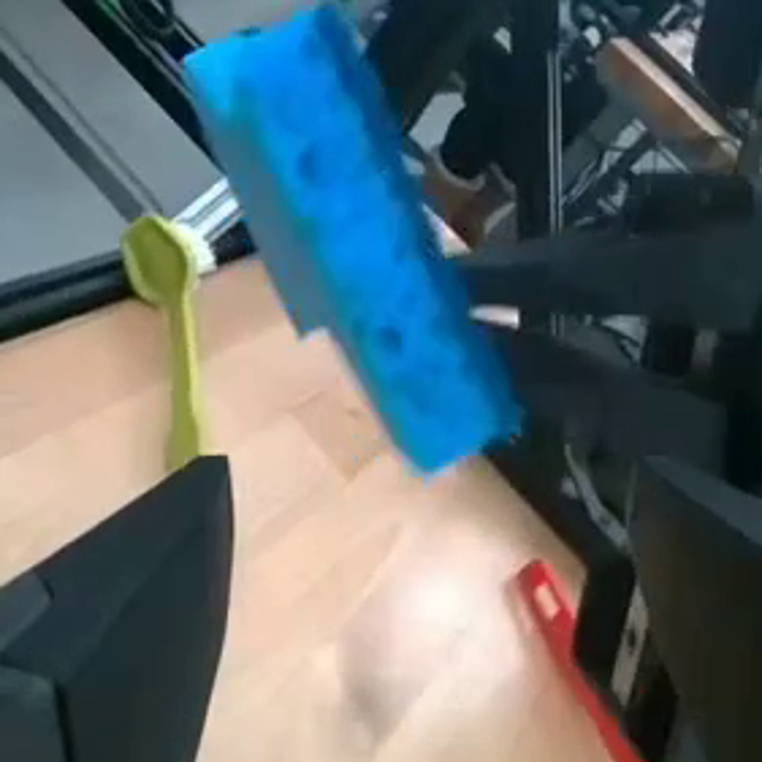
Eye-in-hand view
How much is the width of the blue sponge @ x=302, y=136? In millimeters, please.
About 34 mm.
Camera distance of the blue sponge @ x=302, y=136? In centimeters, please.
About 16.3 cm.
